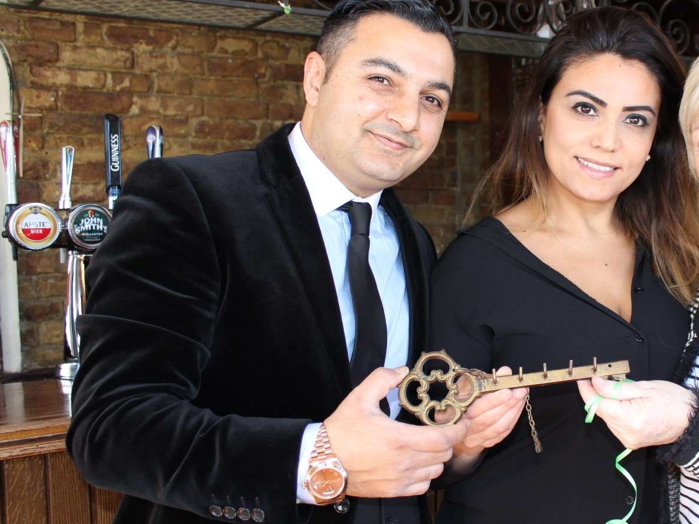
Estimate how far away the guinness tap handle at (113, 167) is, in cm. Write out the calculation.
Edges: (109, 114), (112, 209)
Actual size: about 30.7 cm
Size in the image = sqrt((112 - 109)^2 + (209 - 114)^2) = 95 px
Focal length: about 820 px
Distance from the camera = focal length * actual size / size in the image = 820 * 30.7 / 95 = 265.0 cm
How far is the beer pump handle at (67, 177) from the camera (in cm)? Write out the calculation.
Edges: (68, 145), (64, 209)
Actual size: about 20.9 cm
Size in the image = sqrt((68 - 64)^2 + (209 - 145)^2) = 64 px
Distance from the camera = focal length * actual size / size in the image = 820 * 20.9 / 64 = 267.8 cm
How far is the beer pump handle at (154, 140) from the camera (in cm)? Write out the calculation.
Edges: (154, 124), (155, 158)
Actual size: about 10.9 cm
Size in the image = sqrt((155 - 154)^2 + (158 - 124)^2) = 34 px
Distance from the camera = focal length * actual size / size in the image = 820 * 10.9 / 34 = 262.9 cm
